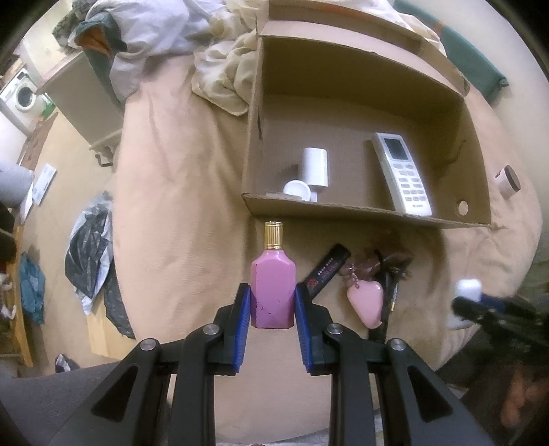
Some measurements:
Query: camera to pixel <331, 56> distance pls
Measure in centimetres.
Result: 16.5
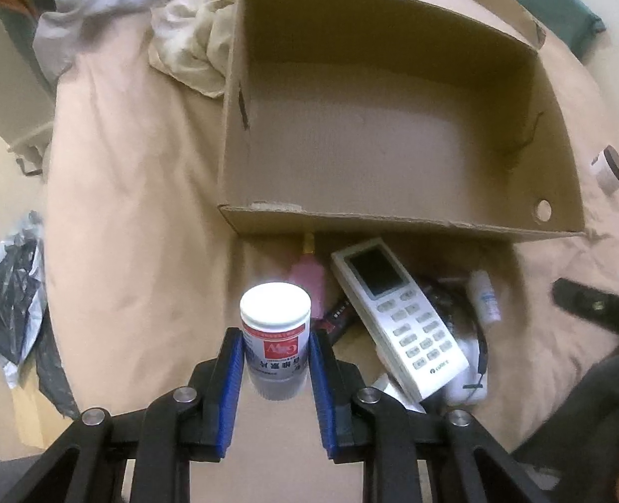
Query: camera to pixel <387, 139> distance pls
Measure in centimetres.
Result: 26.6
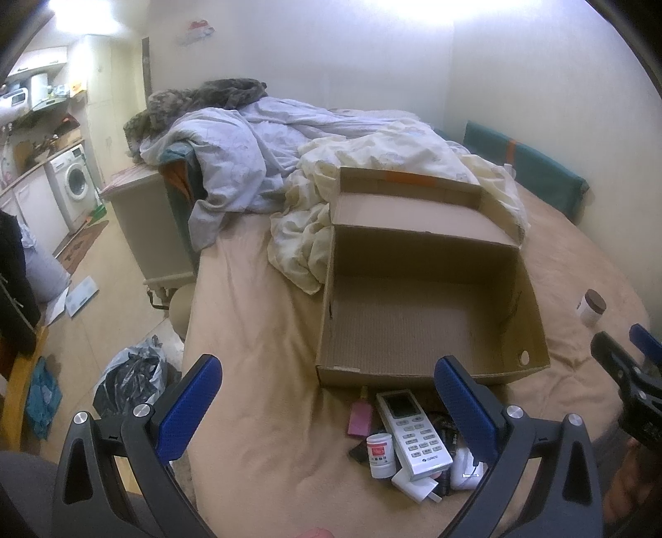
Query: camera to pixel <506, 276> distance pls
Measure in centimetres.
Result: 33.0
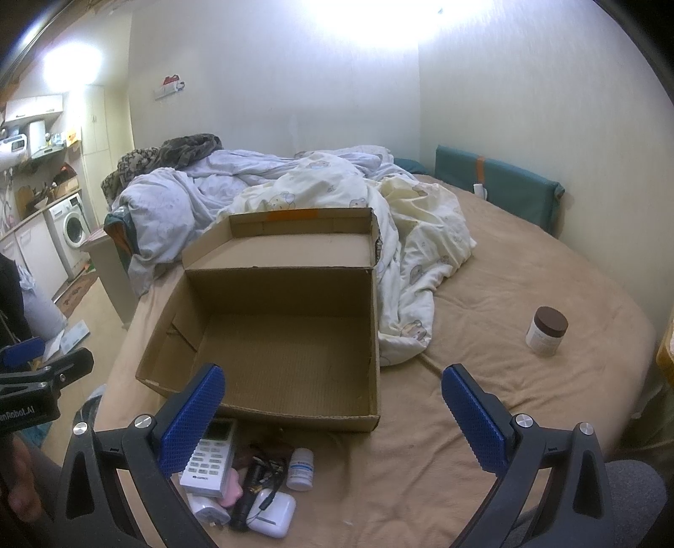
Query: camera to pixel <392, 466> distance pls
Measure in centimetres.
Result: 23.6
